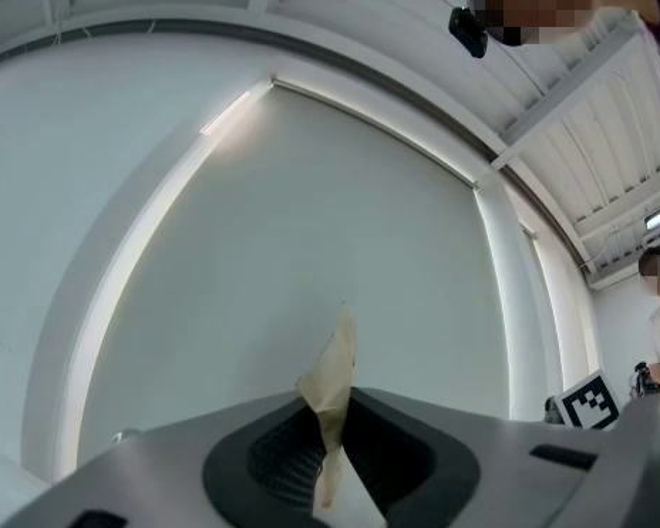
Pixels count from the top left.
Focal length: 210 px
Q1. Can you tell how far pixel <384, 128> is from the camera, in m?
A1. 1.266 m

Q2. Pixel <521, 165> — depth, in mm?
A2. 1391 mm

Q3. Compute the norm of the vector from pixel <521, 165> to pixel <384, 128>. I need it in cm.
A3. 126.9 cm

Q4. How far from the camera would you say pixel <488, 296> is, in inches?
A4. 38.4 in

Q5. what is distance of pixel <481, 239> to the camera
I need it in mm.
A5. 1201 mm

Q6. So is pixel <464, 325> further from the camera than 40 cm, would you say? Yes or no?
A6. Yes

